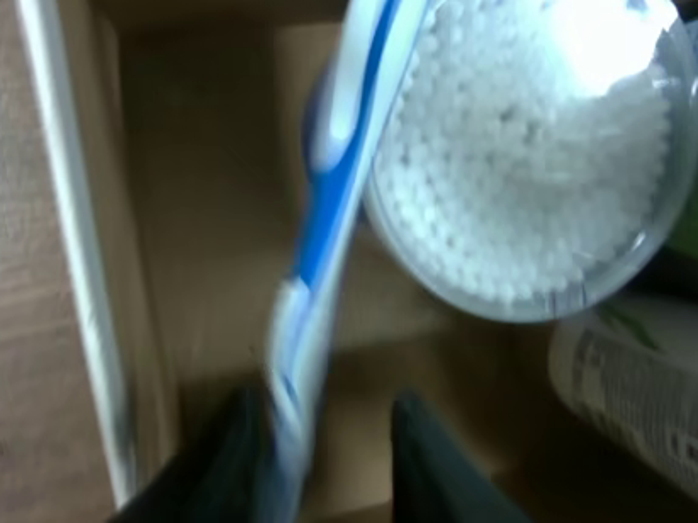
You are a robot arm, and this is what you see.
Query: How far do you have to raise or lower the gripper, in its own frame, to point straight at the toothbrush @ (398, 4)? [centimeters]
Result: Go 6 centimeters up.
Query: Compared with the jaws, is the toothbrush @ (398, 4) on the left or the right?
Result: Easy: right.
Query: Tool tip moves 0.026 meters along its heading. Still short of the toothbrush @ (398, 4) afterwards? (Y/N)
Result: N
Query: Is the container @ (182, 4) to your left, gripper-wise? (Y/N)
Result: Y
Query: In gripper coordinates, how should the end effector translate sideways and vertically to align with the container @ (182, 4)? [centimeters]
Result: Shift 4 centimeters left and 6 centimeters up.
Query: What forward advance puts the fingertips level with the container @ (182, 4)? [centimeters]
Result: Around 8 centimeters to go.
